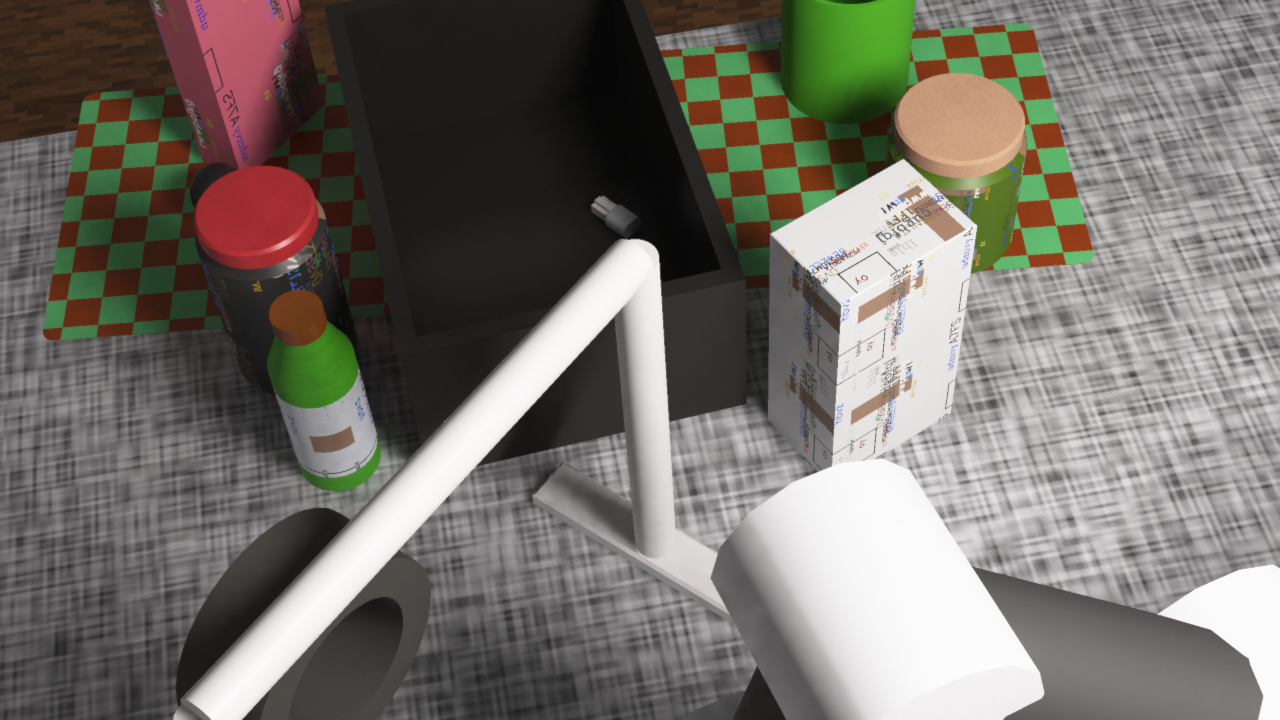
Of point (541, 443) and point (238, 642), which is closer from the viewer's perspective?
point (238, 642)

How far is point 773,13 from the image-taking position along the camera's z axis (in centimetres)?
254.4

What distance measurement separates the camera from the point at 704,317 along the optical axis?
1.09m

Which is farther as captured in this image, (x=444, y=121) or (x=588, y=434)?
(x=444, y=121)

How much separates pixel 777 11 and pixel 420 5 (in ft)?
4.49

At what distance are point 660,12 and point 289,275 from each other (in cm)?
153.2

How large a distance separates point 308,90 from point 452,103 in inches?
4.06

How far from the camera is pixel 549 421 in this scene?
1.14 m

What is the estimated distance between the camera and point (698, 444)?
1155mm

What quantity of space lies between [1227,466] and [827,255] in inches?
11.75

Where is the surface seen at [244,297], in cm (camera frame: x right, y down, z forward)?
(-23.2, -3.7, 110.9)

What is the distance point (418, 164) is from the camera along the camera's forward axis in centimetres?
130.5

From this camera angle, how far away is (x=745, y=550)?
759 millimetres

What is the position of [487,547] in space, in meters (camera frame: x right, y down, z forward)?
(-0.090, 0.111, 1.117)

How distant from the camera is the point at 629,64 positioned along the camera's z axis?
1262 millimetres

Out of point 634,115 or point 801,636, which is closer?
point 801,636

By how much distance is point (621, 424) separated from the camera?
115.5cm
